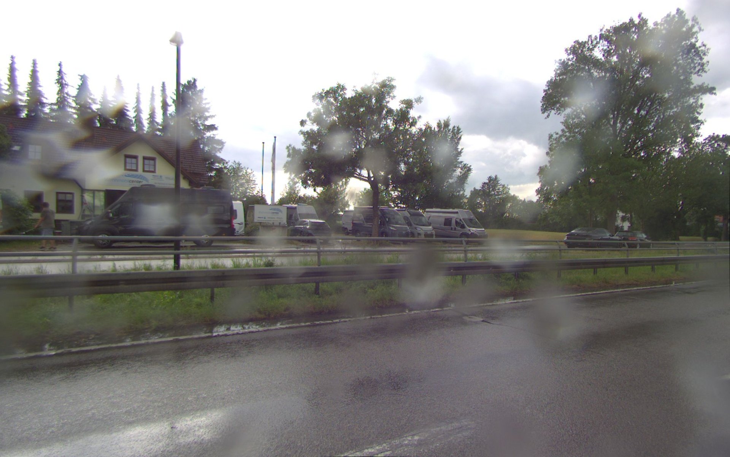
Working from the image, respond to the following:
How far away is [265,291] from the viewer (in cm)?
766

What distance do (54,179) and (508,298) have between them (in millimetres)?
30095

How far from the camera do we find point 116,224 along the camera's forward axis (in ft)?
53.2

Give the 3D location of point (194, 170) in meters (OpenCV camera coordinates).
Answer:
(-13.83, -4.63, 29.77)

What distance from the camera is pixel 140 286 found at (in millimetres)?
5789

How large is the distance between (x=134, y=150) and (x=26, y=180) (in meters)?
6.52

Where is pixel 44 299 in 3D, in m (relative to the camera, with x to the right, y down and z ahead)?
(-5.43, 1.10, 6.29)

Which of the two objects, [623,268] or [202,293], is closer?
[202,293]

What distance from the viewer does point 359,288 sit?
820 cm

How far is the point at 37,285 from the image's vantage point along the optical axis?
5.20 meters

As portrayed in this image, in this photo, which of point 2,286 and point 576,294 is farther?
point 576,294

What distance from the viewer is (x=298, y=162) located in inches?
886

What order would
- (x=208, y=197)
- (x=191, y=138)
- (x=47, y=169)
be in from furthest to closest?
(x=191, y=138), (x=47, y=169), (x=208, y=197)

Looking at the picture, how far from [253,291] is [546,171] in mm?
39504

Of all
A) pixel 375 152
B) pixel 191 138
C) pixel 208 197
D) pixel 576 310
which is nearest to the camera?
pixel 576 310

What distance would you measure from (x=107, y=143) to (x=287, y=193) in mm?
38400

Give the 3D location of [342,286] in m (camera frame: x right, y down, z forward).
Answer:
(-0.57, 1.19, 8.43)

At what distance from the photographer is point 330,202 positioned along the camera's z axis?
62.9 meters

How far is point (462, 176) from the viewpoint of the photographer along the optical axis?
1636 inches

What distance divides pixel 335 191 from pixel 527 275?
50.0 metres

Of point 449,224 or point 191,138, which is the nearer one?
point 449,224

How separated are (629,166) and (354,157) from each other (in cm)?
3114

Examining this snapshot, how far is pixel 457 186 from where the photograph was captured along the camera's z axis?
1652 inches
